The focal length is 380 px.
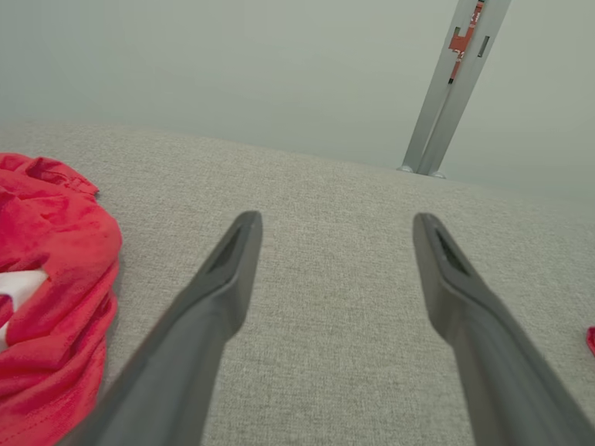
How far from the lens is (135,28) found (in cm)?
61.5

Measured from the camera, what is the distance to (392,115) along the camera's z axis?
0.673m

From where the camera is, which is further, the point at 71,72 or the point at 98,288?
the point at 71,72

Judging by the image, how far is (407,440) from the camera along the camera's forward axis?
177mm

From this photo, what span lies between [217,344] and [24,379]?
0.134 metres

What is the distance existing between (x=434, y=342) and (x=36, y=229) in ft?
0.774

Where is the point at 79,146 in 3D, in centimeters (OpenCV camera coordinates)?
(-19.8, -7.0, 34.8)

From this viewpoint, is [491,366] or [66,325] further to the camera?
[66,325]

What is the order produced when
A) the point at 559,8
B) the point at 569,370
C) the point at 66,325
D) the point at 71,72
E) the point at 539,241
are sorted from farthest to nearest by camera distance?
the point at 71,72 > the point at 559,8 > the point at 539,241 > the point at 569,370 > the point at 66,325

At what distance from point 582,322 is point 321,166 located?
260 millimetres

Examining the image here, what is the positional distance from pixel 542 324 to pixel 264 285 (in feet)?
0.617

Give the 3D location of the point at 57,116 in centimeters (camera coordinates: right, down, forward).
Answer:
(-44.6, -20.0, 71.0)

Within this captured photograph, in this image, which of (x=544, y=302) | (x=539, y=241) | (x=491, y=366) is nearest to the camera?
(x=491, y=366)

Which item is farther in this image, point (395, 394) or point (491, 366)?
point (395, 394)

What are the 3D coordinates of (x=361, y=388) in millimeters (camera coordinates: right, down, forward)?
(33, 84, 193)

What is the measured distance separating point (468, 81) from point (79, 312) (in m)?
0.669

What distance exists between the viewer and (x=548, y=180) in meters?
0.733

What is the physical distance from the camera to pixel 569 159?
2.309ft

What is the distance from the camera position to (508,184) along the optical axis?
0.743 metres

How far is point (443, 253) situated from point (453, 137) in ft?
2.241

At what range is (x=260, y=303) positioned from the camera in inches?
8.89

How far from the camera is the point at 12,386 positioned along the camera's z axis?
6.14 inches

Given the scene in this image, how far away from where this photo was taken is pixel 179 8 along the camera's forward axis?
0.594m
